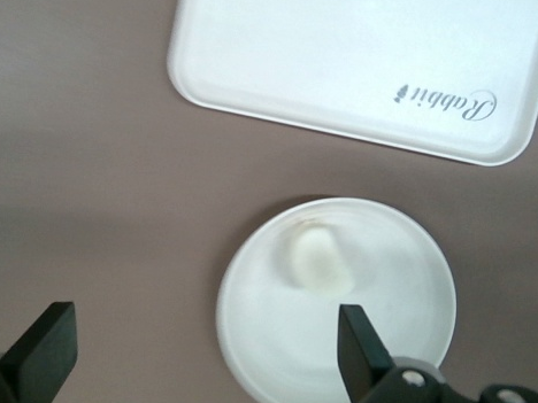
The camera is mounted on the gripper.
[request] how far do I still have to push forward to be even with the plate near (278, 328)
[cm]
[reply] 22.1
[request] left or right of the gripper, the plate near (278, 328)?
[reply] right
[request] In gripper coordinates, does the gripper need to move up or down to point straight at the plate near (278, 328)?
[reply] down
